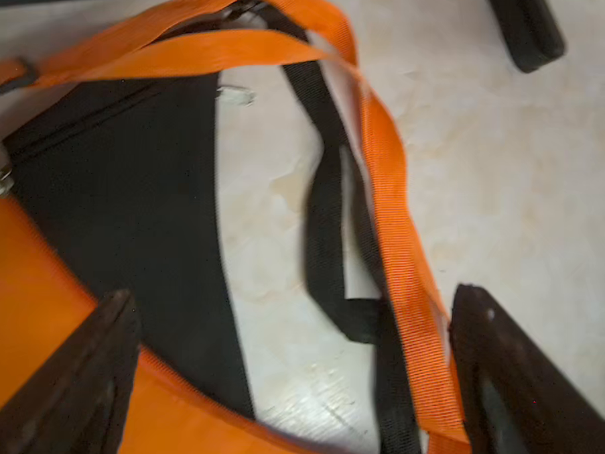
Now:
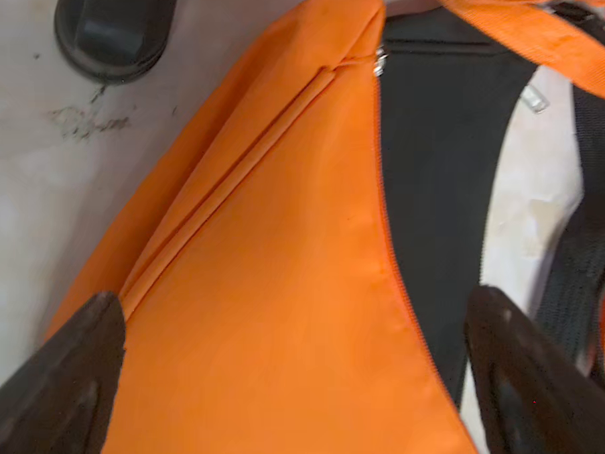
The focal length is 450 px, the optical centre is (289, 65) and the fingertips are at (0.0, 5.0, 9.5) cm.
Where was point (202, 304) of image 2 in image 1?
out of view
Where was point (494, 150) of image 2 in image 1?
[206, 168]
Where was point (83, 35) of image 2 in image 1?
out of view
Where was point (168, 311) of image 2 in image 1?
out of view
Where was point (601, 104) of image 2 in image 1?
[303, 66]
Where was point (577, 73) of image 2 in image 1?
[257, 58]
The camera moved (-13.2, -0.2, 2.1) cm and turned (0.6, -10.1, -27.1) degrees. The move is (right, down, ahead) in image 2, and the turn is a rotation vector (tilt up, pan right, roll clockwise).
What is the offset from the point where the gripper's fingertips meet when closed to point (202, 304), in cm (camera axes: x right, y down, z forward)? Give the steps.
In image 1: out of view, so can't triangulate
Depth by eye: about 14.8 cm
Right of the camera: about -2.9 cm
Down from the camera: about 7.4 cm
From the fingertips = (right, down, depth) - fingertips = (-2.9, 7.4, 14.8) - (0.0, 5.0, 9.5) = (-2.9, 2.4, 5.3) cm
Between the fingers? no
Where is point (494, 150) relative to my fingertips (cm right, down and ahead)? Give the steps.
In image 1: (206, 168)
Lens distortion: small
Corrected for the turn = (206, 168) rotated by (-0.6, 10.1, 27.1) degrees = (246, 140)
Shift in x = 246 - 494 = -248 px
Pixels from centre = 246 - 289 = -43 px
Depth = (focal length * move right - pixels from centre * move ahead) / shift = (450 * (-13.2) - (-43) * 2.1) / (-248) = (-5940 - (-90.3)) / (-248) = -5849.7 / (-248) = 23.6 cm
Right of the camera: about 10.7 cm
Down from the camera: about 4.2 cm
From the fingertips = (right, down, depth) - fingertips = (10.7, 4.2, 23.6) - (0.0, 5.0, 9.5) = (10.7, -0.8, 14.1) cm
Between the fingers? no
